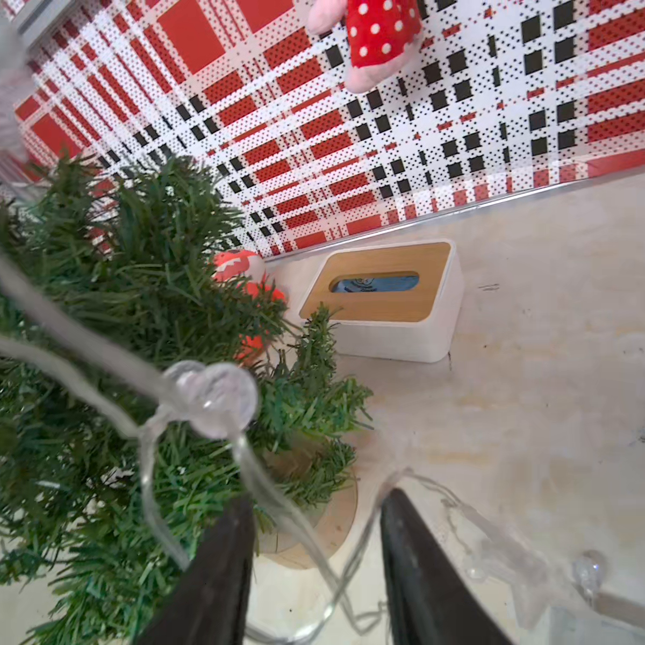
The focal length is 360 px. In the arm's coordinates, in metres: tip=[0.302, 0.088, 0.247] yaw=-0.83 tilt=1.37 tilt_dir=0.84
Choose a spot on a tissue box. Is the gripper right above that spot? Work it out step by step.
Tissue box: pixel (385, 302)
Where the gripper would land: below the picture
Offset right in the picture ≈ 0.007 m
Offset up in the picture ≈ 0.280 m
Picture right, in the arm's axes = (cos(yaw), sin(yaw)) = (cos(-0.83), sin(-0.83)) = (0.675, -0.738)
Picture up, in the arm's axes = (-sin(yaw), cos(yaw)) = (0.738, 0.675)
Move = offset right × picture right + offset up × picture up = 0.007 × (0.675, -0.738) + 0.280 × (0.738, 0.675) = (0.211, 0.184) m
New position = tip + move = (0.302, 0.088) + (0.211, 0.184) = (0.513, 0.272) m
Length of the move = √(0.211² + 0.184²) = 0.280 m
Lined up (within 0.02 m)? 0.280 ≥ 0.02, so no
